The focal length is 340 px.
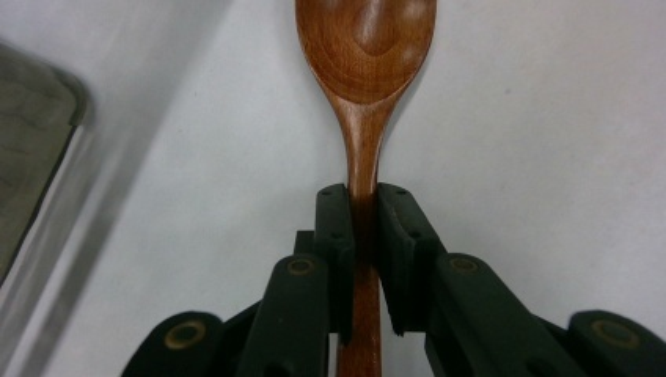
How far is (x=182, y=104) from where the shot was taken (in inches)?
4.43

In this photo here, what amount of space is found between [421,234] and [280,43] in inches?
3.11

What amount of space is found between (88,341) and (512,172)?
15.5cm

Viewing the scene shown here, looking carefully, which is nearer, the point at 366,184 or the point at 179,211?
the point at 366,184

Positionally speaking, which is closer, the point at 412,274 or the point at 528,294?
the point at 412,274

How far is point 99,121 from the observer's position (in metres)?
0.112

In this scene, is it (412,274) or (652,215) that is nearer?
(412,274)

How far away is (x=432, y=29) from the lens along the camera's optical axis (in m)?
0.091

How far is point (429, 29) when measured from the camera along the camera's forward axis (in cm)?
9.0

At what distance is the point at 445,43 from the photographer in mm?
112

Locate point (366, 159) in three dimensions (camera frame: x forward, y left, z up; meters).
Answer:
(0.091, -0.009, 0.008)

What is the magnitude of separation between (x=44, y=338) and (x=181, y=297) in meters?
0.049

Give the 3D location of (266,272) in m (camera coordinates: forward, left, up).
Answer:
(0.115, 0.023, -0.028)

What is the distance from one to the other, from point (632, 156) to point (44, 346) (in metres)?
0.209

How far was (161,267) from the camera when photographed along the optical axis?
11.5cm

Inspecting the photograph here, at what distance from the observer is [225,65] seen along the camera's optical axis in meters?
0.112

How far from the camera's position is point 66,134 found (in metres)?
0.108

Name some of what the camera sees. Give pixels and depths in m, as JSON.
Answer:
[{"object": "spoon bowl", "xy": [365, 47], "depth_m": 0.087}]
